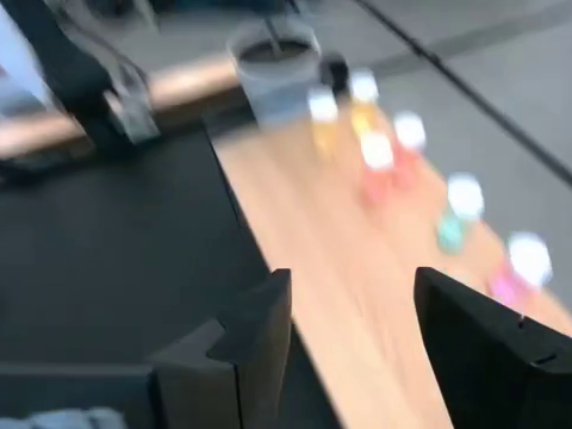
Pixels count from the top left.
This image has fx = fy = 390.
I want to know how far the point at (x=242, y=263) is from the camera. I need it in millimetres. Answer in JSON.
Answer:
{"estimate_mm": 525}
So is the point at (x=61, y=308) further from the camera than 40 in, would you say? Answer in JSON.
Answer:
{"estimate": false}
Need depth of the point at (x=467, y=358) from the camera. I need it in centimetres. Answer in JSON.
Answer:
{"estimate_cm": 7.3}
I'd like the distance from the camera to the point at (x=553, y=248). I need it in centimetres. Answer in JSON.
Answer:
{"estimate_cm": 138.0}
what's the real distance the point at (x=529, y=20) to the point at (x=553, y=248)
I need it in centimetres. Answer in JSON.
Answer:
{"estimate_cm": 173.4}
